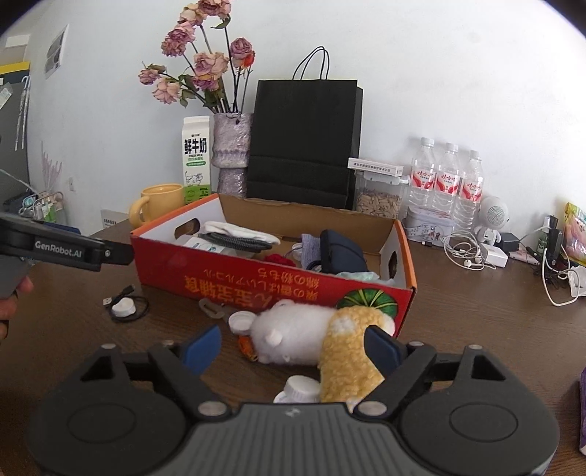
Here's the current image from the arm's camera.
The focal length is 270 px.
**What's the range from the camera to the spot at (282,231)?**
The camera is separated from the spot at (282,231) by 48.3 centimeters.

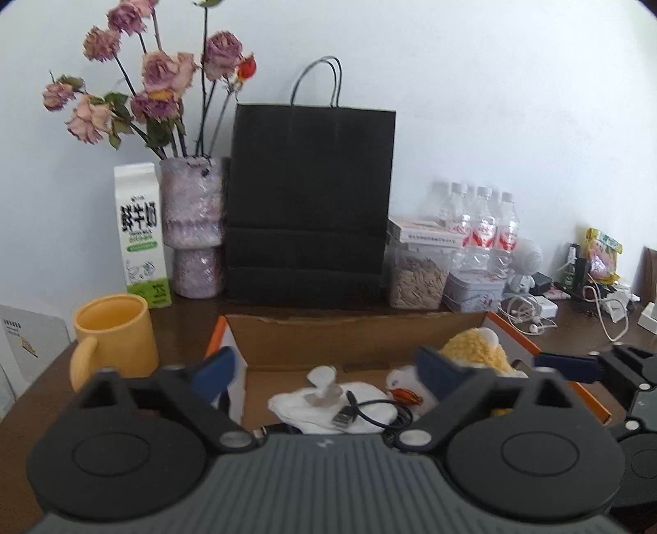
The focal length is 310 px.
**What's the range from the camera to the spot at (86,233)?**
The camera is separated from the spot at (86,233) by 55.0 centimeters.

